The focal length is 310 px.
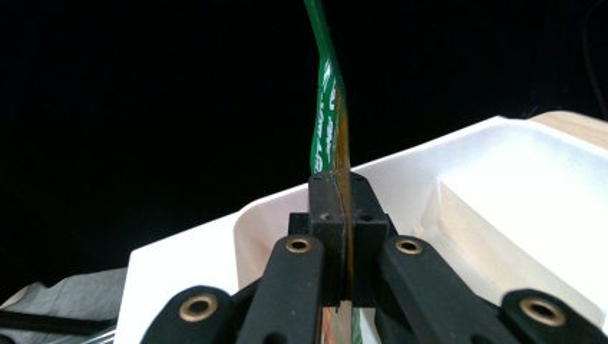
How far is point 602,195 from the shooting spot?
0.195 metres

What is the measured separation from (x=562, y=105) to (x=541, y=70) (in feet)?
0.568

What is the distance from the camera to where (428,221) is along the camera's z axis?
268 millimetres

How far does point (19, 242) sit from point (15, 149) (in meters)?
0.352

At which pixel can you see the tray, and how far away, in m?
(502, 165), 0.255 m

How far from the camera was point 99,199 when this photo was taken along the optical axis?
38.35 inches

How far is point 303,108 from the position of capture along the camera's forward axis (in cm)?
91.4

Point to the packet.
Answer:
[326,135]

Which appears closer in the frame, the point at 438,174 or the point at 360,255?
the point at 360,255

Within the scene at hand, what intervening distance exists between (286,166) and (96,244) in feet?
2.319

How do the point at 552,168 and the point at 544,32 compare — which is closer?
the point at 552,168

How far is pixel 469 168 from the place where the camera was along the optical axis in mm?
258

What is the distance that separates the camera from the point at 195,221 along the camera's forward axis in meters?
1.055

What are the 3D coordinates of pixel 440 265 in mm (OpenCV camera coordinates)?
(28, 19, 63)

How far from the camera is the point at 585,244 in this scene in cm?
21.5

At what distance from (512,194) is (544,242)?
0.140 ft

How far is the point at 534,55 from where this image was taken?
1.033 metres

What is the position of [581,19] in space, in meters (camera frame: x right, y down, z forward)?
(0.876, -0.481, 0.979)

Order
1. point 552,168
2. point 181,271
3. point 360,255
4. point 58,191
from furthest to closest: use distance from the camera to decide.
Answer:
point 58,191
point 181,271
point 552,168
point 360,255
